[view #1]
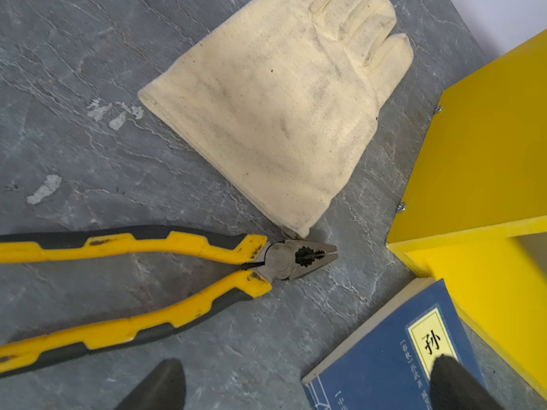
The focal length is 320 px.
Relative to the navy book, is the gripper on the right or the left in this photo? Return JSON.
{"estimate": "left"}

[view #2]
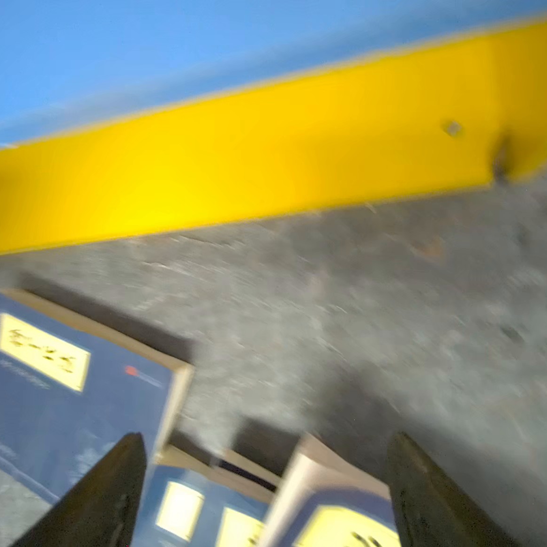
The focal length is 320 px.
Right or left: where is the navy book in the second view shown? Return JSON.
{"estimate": "left"}

